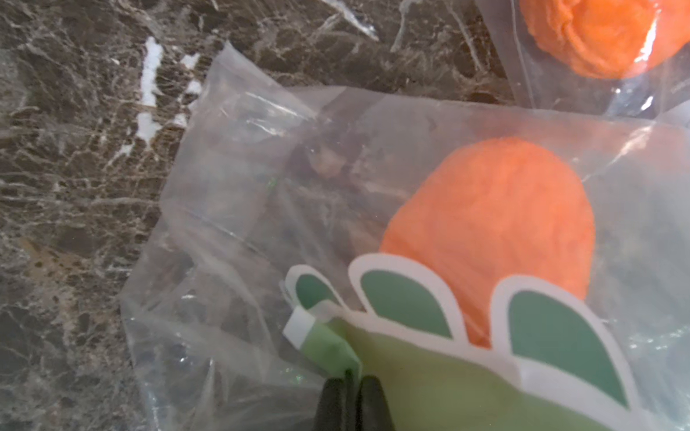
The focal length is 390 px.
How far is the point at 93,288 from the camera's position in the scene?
0.456 ft

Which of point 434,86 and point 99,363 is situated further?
point 434,86

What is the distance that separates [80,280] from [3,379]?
0.035 m

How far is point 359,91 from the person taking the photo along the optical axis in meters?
0.160

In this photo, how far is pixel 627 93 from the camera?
16.9 cm

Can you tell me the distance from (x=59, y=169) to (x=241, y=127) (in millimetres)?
65

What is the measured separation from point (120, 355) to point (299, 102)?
10.6cm

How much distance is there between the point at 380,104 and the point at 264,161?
5.2 cm

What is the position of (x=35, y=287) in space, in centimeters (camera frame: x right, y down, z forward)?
(-10.5, 2.2, 13.6)

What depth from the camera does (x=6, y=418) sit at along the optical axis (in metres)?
0.133

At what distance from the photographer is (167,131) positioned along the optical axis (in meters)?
0.147

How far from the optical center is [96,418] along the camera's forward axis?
13.7cm

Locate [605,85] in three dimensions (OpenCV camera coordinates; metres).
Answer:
(0.117, -0.055, 0.170)

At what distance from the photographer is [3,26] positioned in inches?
5.53

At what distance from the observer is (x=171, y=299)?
14.2 centimetres

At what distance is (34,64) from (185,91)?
0.177 ft

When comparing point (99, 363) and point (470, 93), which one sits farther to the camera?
point (470, 93)

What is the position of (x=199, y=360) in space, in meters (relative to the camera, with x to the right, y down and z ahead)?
(-0.051, 0.047, 0.142)

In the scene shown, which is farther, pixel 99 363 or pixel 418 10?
pixel 418 10

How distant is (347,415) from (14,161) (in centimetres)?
14.0

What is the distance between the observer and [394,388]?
0.297ft
